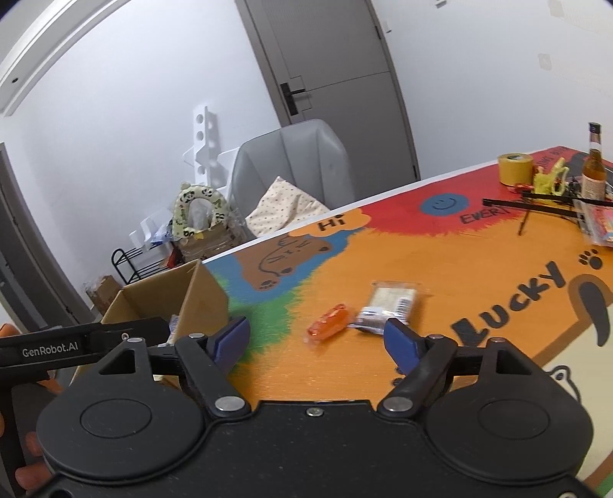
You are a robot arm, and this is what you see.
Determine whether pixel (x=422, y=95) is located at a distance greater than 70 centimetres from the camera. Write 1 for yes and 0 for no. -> 1
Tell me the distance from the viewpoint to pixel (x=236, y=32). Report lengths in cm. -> 146.9
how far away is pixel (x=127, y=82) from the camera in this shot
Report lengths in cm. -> 149.2
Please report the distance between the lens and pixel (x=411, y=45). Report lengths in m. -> 1.285
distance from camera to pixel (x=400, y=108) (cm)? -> 183.7
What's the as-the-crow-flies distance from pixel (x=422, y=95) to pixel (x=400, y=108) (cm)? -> 35.2
